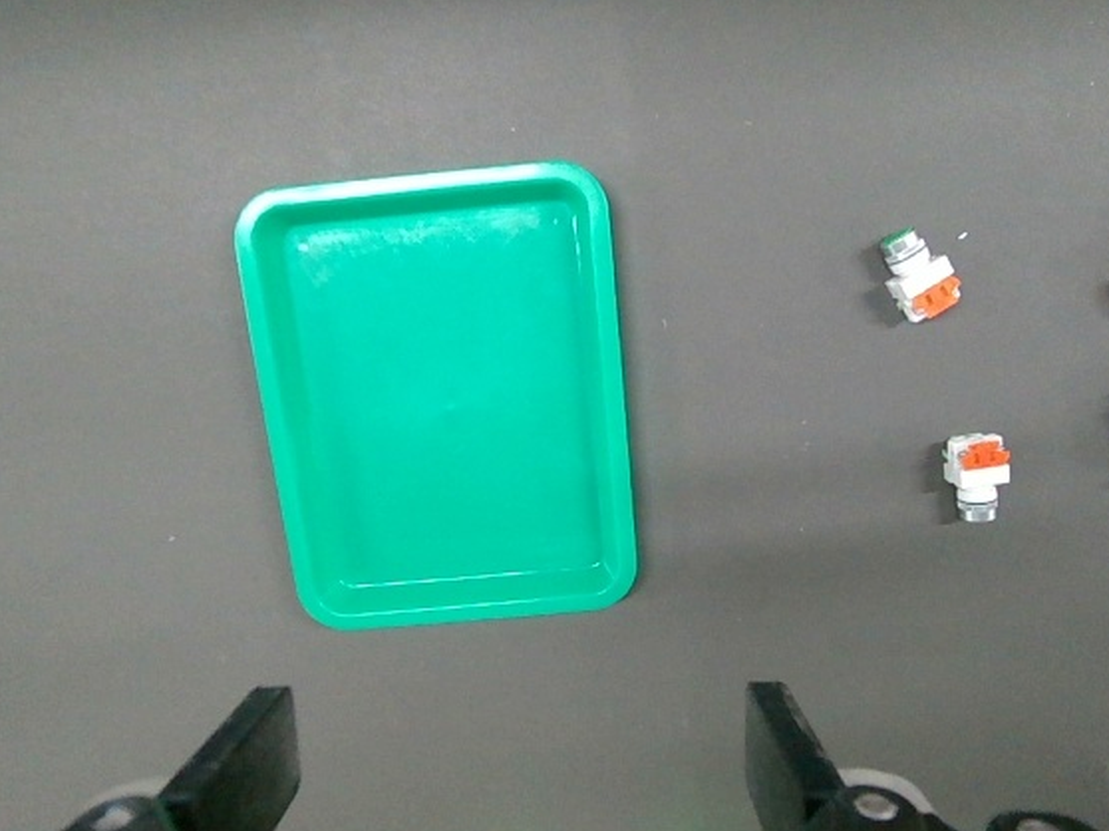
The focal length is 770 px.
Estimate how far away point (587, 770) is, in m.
0.660
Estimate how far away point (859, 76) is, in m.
0.540
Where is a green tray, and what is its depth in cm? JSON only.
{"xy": [436, 321], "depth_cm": 57.5}
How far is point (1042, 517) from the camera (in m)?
0.610
